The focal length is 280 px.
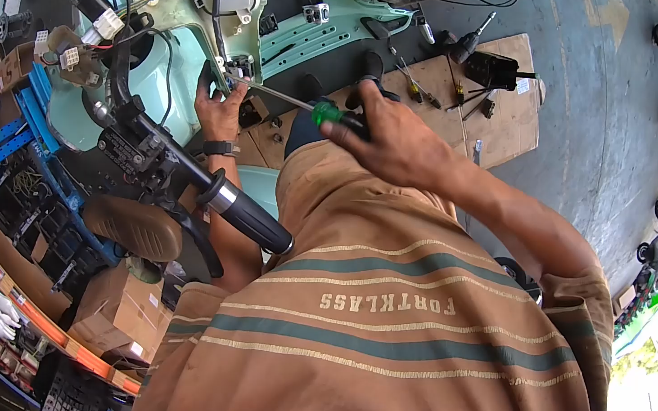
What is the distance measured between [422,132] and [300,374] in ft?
0.775

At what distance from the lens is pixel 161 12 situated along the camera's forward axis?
10.38 inches

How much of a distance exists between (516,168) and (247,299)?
6.680 ft

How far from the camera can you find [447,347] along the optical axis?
0.172 m

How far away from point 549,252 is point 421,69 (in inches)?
47.08

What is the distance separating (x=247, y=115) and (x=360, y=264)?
1.154 metres

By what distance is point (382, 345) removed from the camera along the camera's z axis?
0.630 feet

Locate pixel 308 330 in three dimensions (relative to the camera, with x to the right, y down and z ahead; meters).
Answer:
(-0.014, 0.097, 0.199)

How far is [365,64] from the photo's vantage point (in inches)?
43.79

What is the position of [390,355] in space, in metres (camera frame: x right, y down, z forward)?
(0.048, 0.114, 0.185)

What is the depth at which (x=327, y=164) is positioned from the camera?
450mm

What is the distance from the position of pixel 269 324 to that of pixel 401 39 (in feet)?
4.154

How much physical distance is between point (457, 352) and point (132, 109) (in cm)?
33.6

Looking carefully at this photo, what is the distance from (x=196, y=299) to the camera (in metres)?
0.331

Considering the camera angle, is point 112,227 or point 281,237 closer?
point 281,237

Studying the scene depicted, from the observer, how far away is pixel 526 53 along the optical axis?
1122mm

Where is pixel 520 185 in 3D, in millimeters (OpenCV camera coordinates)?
(1483, -113, 1772)

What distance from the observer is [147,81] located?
302 mm

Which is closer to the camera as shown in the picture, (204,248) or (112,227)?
(204,248)

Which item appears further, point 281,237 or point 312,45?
point 312,45

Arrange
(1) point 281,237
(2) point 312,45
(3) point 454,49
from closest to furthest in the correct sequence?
1. (1) point 281,237
2. (2) point 312,45
3. (3) point 454,49

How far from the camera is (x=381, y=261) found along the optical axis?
259mm

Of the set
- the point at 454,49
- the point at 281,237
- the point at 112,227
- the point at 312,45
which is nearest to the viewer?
the point at 281,237
